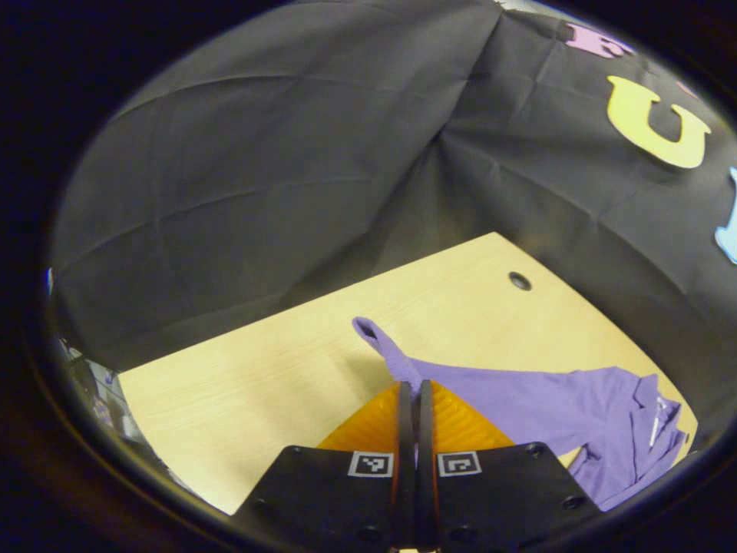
[request] Measure how much further back the spot at (295, 259) is relative to the spot at (282, 437). Measure in inches. Just the number.
[reply] 25.0
[request] Estimate the distance from the camera to the spot at (504, 246). Measure in inches. Just the number.
[reply] 20.4
[request] Tell me the distance between the camera and the spot at (469, 268). Measure in inches. Just the number.
[reply] 15.8
[request] I need to know which is nearer the camera, the spot at (590, 315) or the spot at (250, 431).
[reply] spot at (250, 431)
[request] Is the camera more than 10 inches away from the spot at (276, 442)? True or false?
[reply] false
